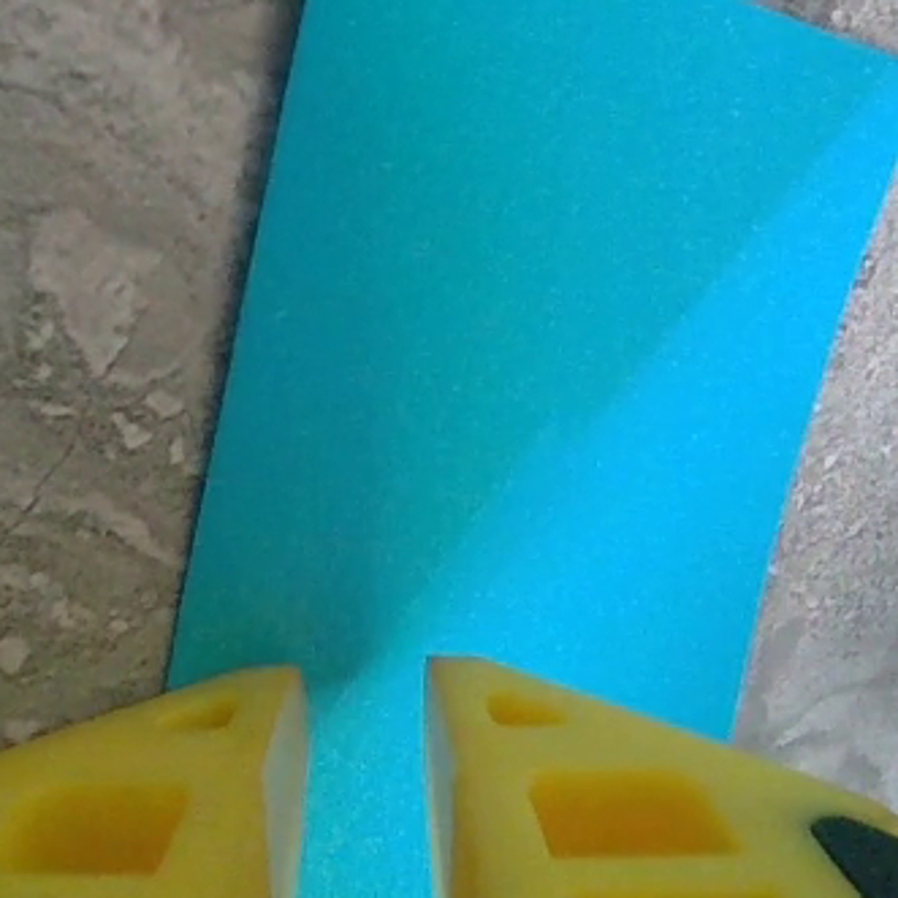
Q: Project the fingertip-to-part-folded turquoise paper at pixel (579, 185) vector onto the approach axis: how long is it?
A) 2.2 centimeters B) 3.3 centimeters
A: A
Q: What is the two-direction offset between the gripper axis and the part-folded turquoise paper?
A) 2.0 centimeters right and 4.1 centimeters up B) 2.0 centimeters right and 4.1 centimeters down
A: A
